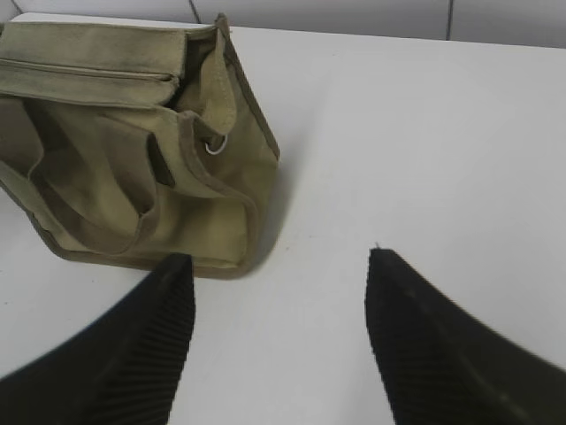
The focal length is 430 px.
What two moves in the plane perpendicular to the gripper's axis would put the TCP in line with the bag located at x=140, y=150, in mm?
The gripper should go 92 mm left and 21 mm down.
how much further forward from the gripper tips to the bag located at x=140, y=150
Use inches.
Estimated 7.3 in.
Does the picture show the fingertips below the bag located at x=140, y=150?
Yes.
